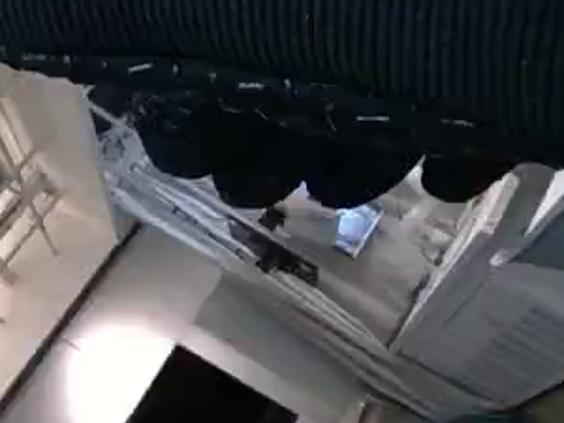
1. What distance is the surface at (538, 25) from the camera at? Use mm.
87 mm
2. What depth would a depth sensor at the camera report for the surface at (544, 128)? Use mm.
91 mm
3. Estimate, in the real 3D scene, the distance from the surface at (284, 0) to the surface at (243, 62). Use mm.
10 mm
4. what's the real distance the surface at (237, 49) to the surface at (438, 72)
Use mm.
25 mm
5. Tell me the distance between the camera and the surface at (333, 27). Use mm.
94 mm
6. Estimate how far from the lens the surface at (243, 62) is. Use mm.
99 mm
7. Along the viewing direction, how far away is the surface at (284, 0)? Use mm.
94 mm
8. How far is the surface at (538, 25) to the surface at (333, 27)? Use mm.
23 mm
